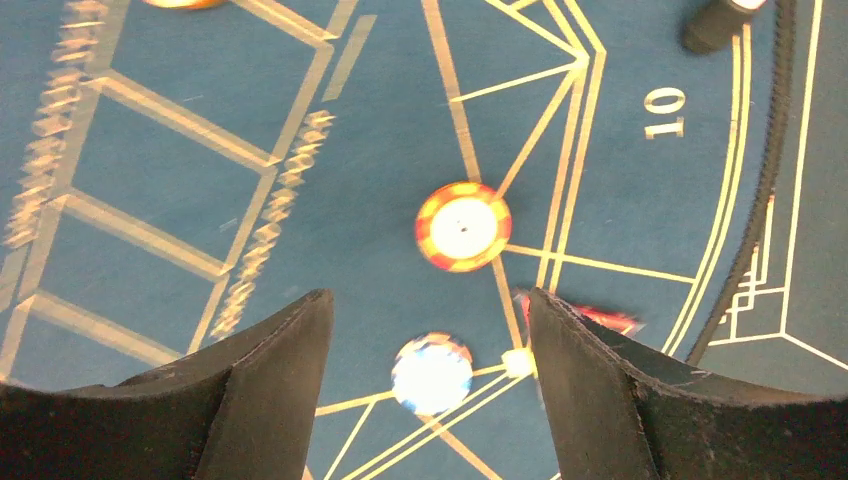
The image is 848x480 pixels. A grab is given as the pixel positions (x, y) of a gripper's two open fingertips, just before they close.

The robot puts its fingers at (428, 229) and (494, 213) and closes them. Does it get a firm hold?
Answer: No

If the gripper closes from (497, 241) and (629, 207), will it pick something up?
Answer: No

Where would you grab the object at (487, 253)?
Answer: [[396, 238], [527, 204]]

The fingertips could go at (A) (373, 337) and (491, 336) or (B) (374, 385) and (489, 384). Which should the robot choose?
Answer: B

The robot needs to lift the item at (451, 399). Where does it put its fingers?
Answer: [[374, 372], [489, 372]]

